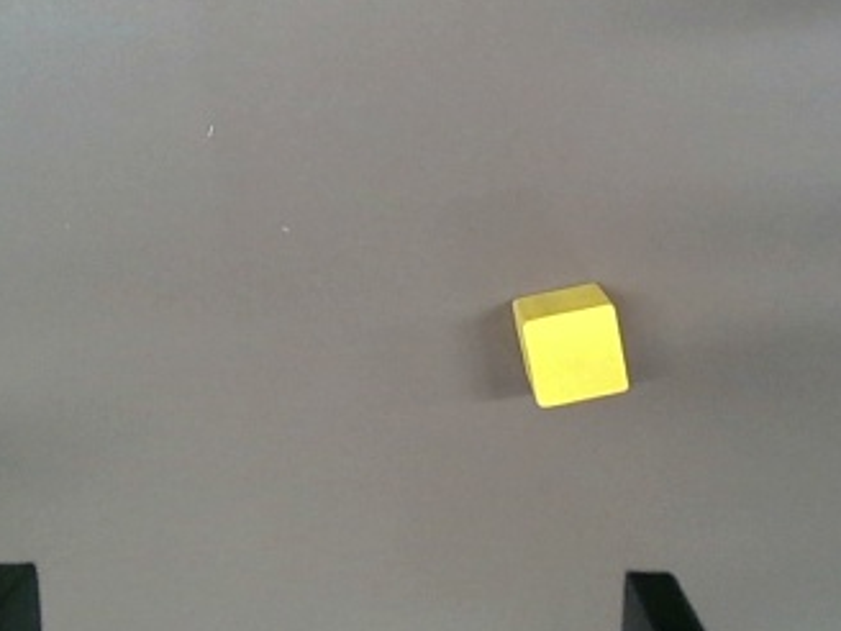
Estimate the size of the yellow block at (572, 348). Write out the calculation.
Real size ≈ 5.9 cm
Edges: (560, 291), (583, 399)
Apparent size = √((583 - 560)² + (399 - 291)²) = 110 px
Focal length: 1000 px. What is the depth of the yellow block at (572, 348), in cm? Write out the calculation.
Distance = focal length × real size / apparent size = 1000 × 5.9 / 110 = 53.6 cm
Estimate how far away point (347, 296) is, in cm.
56.6
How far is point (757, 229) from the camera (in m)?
0.558
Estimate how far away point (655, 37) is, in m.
0.537
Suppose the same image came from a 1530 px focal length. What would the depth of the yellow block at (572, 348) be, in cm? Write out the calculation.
Distance = focal length × real size / apparent size = 1530 × 5.9 / 110 = 82.1 cm
